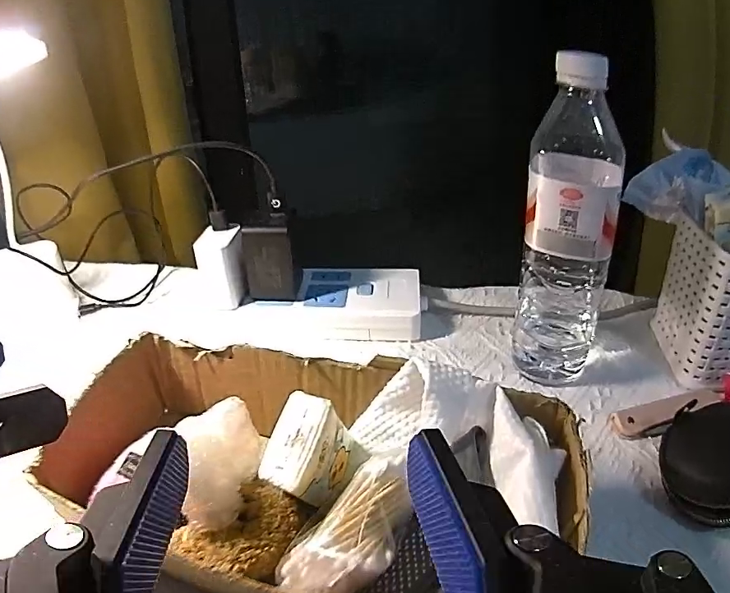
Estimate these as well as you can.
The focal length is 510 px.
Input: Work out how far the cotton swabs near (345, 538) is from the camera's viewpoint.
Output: Looks like 7.3 inches.
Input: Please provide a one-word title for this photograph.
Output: Clutter
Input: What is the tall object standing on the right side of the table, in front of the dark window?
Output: A clear plastic bottle
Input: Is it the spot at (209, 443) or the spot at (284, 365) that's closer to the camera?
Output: The spot at (209, 443) sits closer.
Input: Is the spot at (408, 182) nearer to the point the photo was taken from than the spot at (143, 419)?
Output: No
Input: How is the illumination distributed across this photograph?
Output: The upper left is brightly lit and overexposed, while the window area in the background is very dark.
